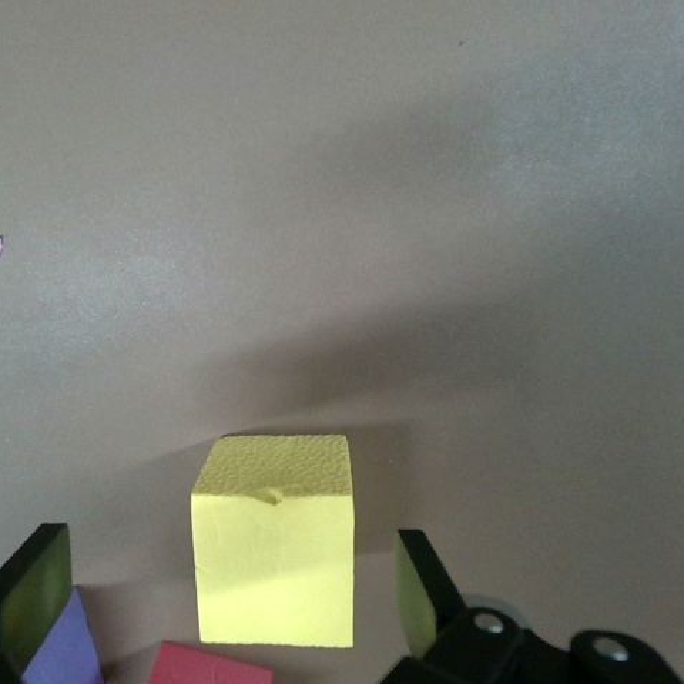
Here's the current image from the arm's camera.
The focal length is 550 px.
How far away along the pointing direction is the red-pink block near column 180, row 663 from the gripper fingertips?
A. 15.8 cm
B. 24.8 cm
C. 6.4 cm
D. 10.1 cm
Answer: D.
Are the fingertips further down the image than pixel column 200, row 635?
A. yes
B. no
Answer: B.
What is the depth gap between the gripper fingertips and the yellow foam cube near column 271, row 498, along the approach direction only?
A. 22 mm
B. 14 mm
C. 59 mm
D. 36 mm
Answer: D.
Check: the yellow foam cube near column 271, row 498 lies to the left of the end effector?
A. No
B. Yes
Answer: A.
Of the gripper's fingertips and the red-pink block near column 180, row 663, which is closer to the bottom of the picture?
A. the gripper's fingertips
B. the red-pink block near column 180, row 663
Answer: B.
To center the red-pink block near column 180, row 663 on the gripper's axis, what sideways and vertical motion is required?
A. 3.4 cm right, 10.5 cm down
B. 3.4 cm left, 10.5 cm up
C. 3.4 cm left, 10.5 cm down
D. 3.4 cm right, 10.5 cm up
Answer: C.
